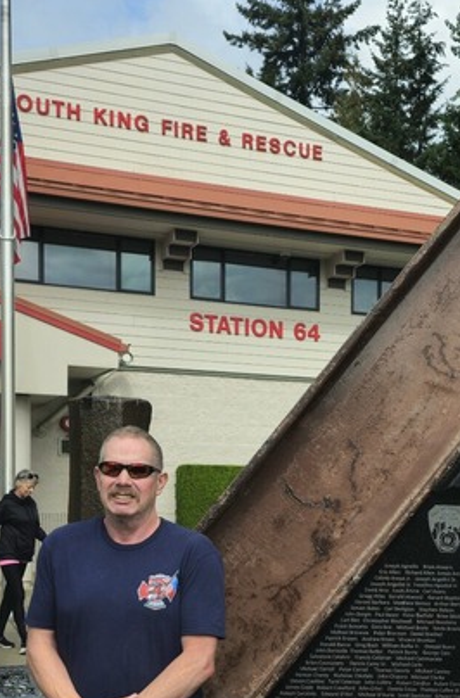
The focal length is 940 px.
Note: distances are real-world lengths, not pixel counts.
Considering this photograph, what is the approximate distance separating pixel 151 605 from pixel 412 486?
811 mm

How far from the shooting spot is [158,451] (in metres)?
2.56

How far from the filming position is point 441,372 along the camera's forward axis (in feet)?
9.11

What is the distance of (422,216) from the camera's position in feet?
70.9

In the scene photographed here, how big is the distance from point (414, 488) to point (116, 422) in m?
7.48

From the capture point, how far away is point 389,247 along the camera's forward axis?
2132cm

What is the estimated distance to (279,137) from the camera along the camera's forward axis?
21454 mm

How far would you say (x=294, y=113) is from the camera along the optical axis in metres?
21.5

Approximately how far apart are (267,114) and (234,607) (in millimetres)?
19634

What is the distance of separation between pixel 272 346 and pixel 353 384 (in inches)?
709

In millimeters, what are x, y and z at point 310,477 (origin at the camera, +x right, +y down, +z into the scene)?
(238, 382, 2775)

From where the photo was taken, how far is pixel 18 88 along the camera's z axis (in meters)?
19.6

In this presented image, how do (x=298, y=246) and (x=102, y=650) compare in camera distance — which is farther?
(x=298, y=246)

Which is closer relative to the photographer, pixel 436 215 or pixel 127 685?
pixel 127 685

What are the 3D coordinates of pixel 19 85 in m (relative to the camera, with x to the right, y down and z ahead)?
(-3.99, -4.99, 19.59)

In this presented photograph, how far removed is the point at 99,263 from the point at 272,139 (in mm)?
4772

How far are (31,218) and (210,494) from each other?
253 inches

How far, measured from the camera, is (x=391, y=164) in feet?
71.7

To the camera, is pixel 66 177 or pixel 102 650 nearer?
pixel 102 650

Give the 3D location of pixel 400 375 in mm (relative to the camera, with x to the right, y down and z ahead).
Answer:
(514, 80, 2829)

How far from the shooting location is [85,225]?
19753 millimetres
